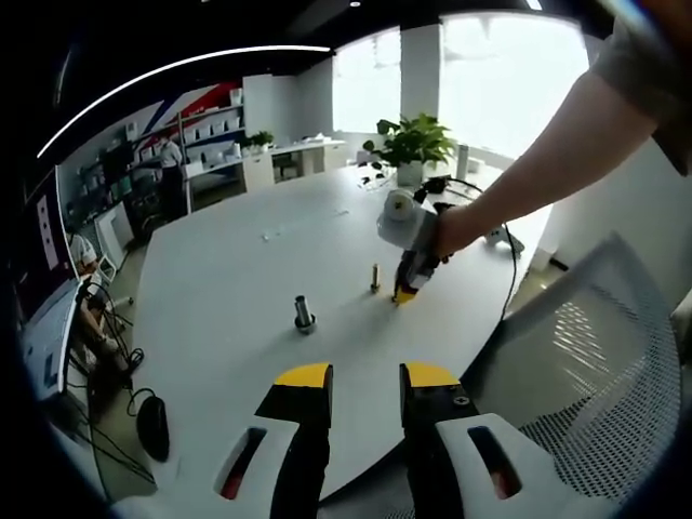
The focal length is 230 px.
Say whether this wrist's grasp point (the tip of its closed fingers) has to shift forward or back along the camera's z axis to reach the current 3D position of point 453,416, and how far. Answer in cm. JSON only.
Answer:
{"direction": "back", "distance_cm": 5.8}

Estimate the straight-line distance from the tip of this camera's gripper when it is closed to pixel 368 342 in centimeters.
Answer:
21.8

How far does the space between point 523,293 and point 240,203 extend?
79.06 inches

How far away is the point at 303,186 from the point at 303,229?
48.6 centimetres

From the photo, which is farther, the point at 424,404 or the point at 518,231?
the point at 518,231

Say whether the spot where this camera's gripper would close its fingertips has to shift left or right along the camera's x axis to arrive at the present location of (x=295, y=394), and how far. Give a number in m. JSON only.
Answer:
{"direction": "left", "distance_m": 0.026}

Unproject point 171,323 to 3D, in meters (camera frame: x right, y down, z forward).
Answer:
(-0.391, 0.121, 0.331)

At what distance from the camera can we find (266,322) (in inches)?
14.13

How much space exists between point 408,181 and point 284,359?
0.947 metres

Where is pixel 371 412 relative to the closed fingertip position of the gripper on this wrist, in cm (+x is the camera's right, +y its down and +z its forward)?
(1.1, 13.2, 11.6)

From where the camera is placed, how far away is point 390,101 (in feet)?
9.250

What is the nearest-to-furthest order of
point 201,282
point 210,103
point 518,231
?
1. point 201,282
2. point 518,231
3. point 210,103

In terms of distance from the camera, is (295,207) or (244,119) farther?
(244,119)

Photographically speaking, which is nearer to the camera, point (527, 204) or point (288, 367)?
point (527, 204)

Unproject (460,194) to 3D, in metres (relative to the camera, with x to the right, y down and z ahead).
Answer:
(0.427, -0.311, 0.928)

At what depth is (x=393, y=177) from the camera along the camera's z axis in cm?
113.0

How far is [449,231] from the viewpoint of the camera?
0.952ft

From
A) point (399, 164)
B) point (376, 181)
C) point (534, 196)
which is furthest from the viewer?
point (376, 181)

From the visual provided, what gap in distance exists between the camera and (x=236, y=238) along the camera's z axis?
2.011 ft

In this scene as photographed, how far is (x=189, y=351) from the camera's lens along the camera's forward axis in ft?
0.945

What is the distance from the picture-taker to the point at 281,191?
3.188ft

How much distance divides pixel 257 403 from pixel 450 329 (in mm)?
311

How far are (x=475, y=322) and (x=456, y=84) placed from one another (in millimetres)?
2804

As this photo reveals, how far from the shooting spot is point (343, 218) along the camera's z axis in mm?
696

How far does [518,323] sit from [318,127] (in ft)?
16.922

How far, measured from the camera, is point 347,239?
59.1 cm

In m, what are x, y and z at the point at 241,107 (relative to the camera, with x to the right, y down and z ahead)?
(-2.787, -3.557, 3.767)
